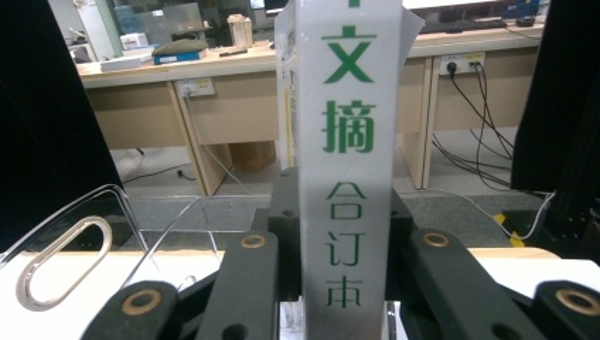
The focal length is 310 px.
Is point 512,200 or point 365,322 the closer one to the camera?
point 365,322

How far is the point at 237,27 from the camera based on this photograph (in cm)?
163.7

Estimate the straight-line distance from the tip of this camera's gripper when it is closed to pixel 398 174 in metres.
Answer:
1.765

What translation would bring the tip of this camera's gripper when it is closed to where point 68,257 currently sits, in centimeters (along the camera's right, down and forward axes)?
(-32.9, 11.3, 31.1)

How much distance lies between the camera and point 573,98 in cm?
103.0

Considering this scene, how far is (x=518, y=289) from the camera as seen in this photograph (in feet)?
0.976

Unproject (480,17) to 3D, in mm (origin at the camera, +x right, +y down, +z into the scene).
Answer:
(910, -772, 1539)

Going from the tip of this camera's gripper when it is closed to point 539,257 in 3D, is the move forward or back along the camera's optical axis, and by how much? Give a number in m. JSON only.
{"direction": "forward", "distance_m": 0.222}

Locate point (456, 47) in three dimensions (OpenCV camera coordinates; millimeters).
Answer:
(640, -505, 1252)

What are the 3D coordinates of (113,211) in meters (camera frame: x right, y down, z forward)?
(-0.888, 0.195, 1.461)

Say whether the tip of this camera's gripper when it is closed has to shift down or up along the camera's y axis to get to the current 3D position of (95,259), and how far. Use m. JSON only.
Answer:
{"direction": "down", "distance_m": 0.070}

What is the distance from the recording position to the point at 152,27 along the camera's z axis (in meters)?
4.603

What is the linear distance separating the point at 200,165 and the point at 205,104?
1.161 feet

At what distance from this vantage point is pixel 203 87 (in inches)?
57.60

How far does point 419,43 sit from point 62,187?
1.650 meters

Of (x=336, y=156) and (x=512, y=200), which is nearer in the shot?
(x=336, y=156)

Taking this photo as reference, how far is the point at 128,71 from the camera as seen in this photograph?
146.5 cm

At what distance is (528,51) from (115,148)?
79.98 inches

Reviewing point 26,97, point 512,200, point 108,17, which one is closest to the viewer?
point 26,97

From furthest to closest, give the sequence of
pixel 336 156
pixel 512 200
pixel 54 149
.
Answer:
pixel 512 200, pixel 54 149, pixel 336 156

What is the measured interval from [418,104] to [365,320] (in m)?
1.482

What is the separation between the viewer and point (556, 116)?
1075mm

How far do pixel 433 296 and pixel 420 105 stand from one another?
59.02 inches

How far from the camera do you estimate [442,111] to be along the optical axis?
1.416 meters

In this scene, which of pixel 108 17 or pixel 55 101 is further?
pixel 108 17

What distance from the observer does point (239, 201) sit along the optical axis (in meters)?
0.278
